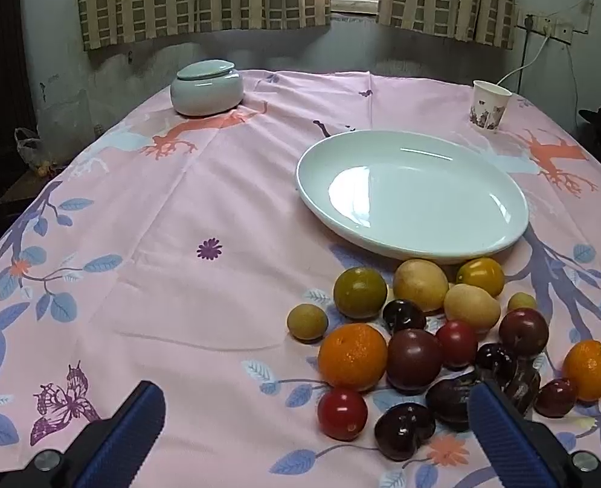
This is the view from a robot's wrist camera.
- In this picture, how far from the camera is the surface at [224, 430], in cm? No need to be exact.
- Around 20 centimeters
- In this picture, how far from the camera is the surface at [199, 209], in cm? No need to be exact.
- Around 40 centimeters
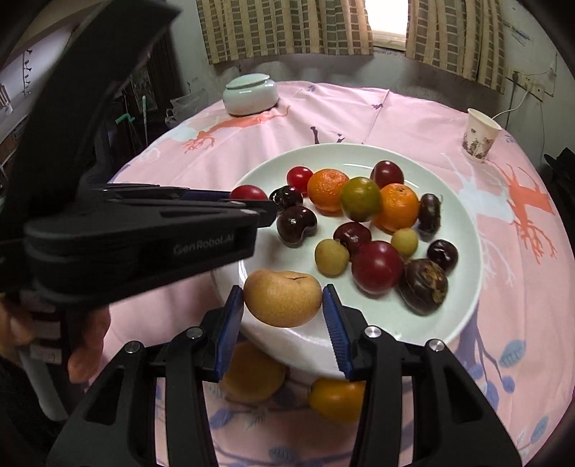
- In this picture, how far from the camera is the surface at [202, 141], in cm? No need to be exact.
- Around 40 centimeters
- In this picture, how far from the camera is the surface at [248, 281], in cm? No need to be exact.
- Around 12 centimeters
